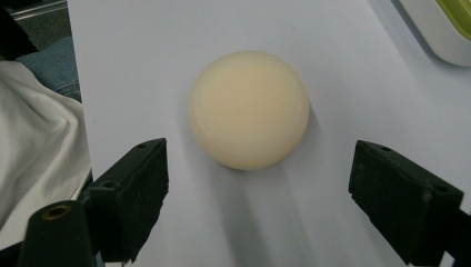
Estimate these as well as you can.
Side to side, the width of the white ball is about 0.062 m.
